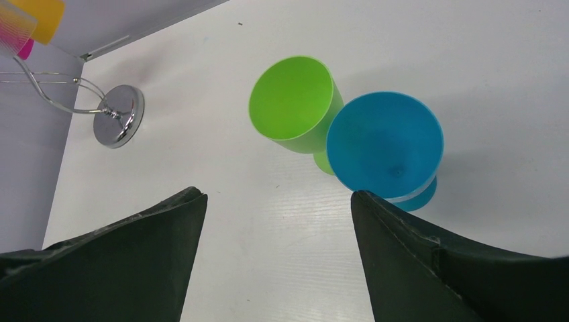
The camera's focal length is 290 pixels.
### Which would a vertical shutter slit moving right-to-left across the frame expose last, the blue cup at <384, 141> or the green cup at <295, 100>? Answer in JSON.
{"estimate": "the green cup"}

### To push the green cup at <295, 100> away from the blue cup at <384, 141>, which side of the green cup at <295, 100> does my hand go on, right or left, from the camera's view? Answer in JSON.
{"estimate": "right"}

